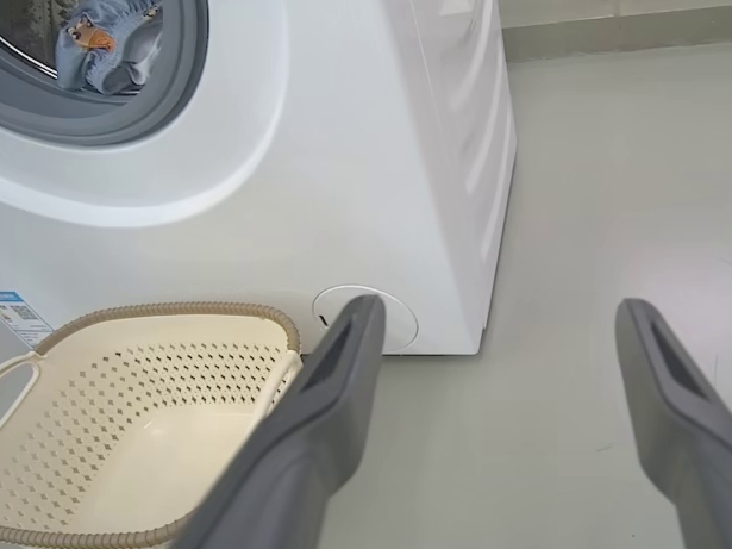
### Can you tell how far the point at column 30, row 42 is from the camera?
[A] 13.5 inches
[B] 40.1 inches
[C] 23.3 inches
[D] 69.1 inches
[C]

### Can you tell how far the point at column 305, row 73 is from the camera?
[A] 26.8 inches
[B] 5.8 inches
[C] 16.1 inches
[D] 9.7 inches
[C]

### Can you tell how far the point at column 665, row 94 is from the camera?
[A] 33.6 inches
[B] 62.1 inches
[A]

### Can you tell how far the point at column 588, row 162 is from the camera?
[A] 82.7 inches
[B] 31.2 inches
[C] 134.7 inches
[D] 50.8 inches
[B]

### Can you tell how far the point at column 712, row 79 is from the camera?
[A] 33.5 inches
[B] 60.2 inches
[A]

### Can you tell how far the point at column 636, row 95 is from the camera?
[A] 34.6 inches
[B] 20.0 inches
[A]

